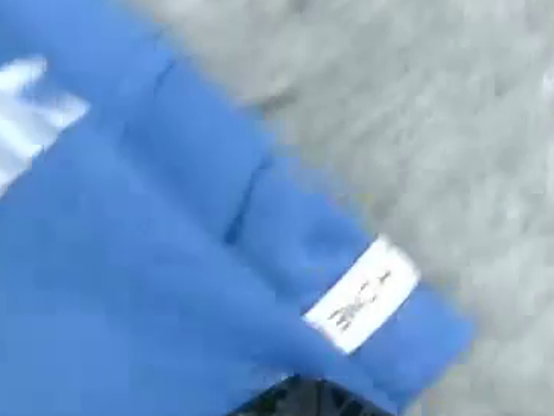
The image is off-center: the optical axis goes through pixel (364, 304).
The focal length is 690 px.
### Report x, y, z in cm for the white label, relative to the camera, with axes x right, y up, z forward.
(0.0, 0.2, 12.3)

